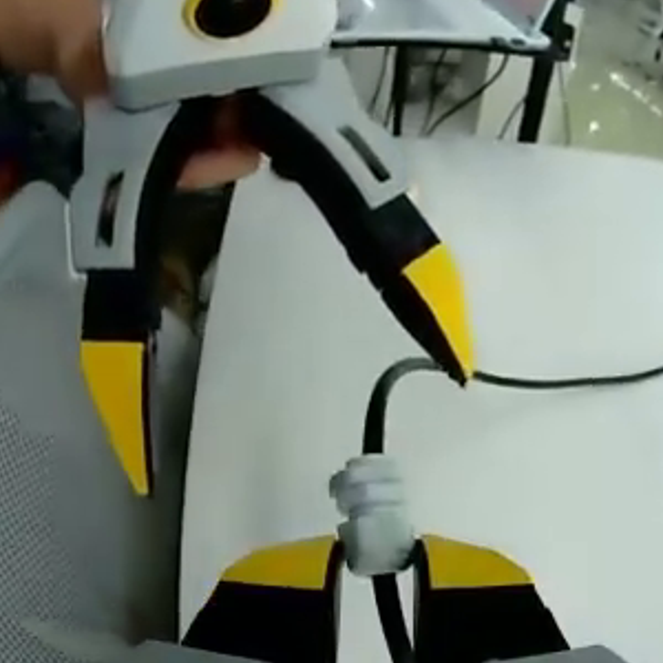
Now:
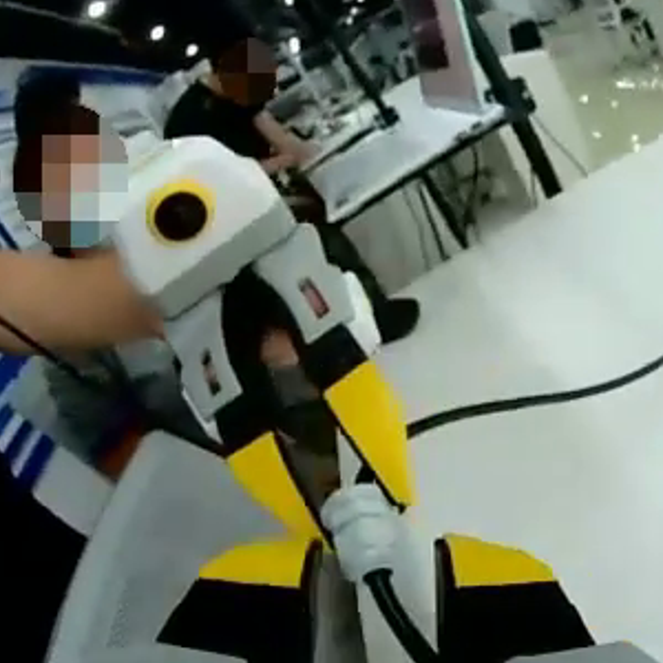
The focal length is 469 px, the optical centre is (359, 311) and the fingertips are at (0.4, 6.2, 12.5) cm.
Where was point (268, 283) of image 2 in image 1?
[297, 120]
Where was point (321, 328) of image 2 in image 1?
[385, 193]
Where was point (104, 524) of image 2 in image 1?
out of view
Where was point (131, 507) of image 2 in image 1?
out of view
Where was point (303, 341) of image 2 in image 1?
[362, 203]
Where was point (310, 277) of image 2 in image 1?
[354, 128]
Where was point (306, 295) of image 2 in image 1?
[355, 148]
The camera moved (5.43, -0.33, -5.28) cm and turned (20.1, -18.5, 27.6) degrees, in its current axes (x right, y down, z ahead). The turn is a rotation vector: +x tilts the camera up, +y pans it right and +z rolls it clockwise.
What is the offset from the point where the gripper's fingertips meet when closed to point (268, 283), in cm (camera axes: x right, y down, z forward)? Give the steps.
Same point in image 1: (297, 120)
Lens distortion: small
With the camera's turn undone = (297, 120) rotated by (-20.1, 18.5, -27.6) degrees = (407, 302)
Disparity in x = 407 - 268 = 139 px
Pixels from centre = 407 - 359 = 48 px
Depth = (focal length * move right - pixels from centre * move ahead) / disparity = (469 * 5.43 - 48 * (-5.28)) / 139 = (2546.67 - (-253.44)) / 139 = 2800.11 / 139 = 20.1 cm
Right of the camera = (x - centre x) * depth / focal length = (268 - 359) * 20.1 / 469 = -3.9 cm
Down from the camera = (y - centre y) * depth / focal length = (283 - 311) * 20.1 / 469 = -1.2 cm
Offset = (right, down, depth) - fingertips = (-3.9, -1.2, 20.1) - (0.4, 6.2, 12.5) = (-4.3, -7.4, 7.6) cm
Would closing now pinch that exact spot? no
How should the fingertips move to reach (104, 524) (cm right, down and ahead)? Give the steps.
Same point in image 1: out of view, so can't triangulate
Depth by eye: about 26.1 cm
Right of the camera: about -17.3 cm
Down from the camera: about 14.5 cm
Offset = (right, down, depth) - fingertips = (-17.3, 14.5, 26.1) - (0.4, 6.2, 12.5) = (-17.7, 8.3, 13.6) cm
Would closing now pinch that exact spot? no
